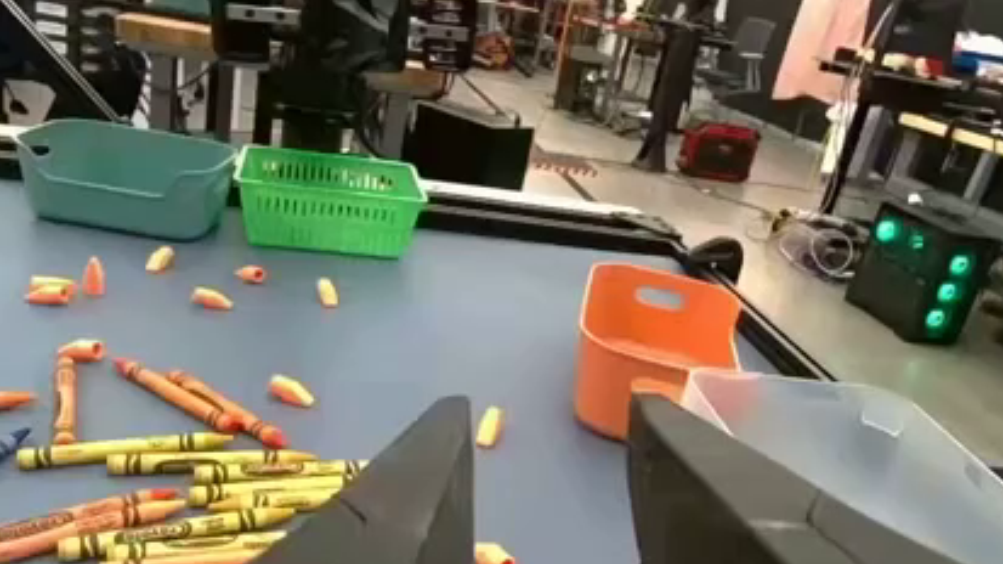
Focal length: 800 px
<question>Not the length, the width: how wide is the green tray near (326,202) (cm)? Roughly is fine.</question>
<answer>14</answer>
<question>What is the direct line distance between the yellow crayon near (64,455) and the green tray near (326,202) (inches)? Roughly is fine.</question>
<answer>13</answer>
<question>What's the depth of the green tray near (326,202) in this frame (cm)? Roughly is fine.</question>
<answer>62</answer>
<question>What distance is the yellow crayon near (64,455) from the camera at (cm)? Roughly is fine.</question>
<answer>35</answer>
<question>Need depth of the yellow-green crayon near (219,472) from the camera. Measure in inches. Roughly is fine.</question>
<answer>14</answer>
